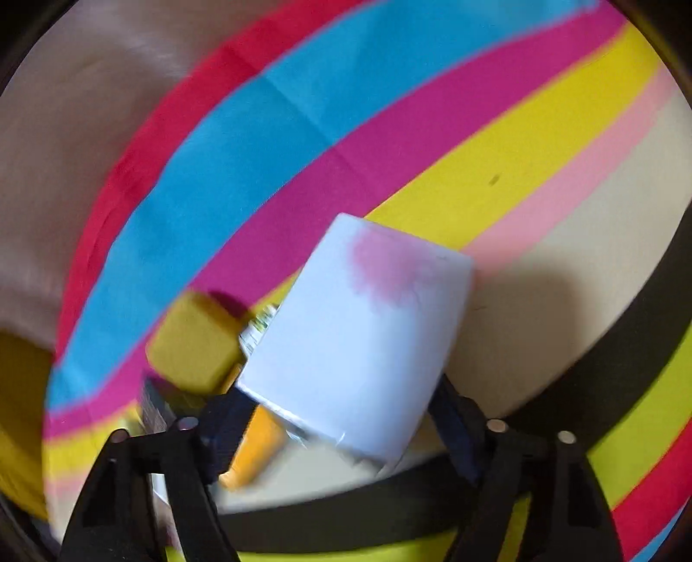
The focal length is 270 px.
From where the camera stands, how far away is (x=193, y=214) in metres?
0.130

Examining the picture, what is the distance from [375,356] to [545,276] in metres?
0.083

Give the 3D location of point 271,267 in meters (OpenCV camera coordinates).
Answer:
(-0.037, -0.015, 0.138)

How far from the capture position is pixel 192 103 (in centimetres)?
9.9

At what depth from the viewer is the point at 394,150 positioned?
0.117 metres

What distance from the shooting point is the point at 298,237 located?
0.132 meters

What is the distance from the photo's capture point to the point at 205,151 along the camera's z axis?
11.4 cm

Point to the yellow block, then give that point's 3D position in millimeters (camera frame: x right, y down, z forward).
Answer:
(195,350), at (-79, 30, 127)

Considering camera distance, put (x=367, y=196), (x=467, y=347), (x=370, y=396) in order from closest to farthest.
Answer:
(x=370, y=396) < (x=467, y=347) < (x=367, y=196)

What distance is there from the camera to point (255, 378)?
0.257ft

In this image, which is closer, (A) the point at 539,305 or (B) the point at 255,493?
(A) the point at 539,305

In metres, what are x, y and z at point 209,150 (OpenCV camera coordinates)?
(-0.070, -0.078, 0.114)

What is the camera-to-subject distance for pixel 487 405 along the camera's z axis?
0.295ft

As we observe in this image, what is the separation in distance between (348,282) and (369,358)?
0.085 feet

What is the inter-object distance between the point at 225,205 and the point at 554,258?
16.6cm

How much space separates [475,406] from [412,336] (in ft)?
0.117

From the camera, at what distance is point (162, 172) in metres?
0.115
